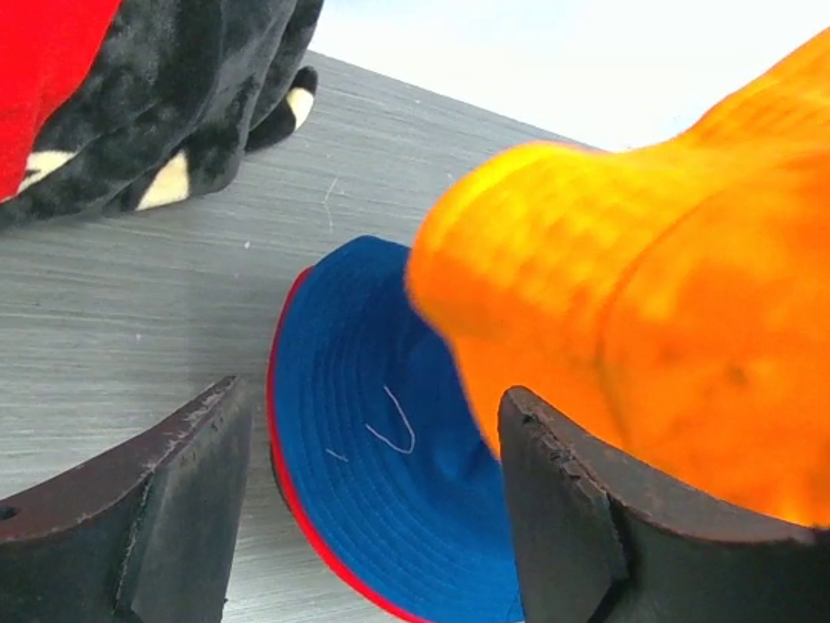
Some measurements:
The distance separating the blue hat from the fingertips is 19.0cm.
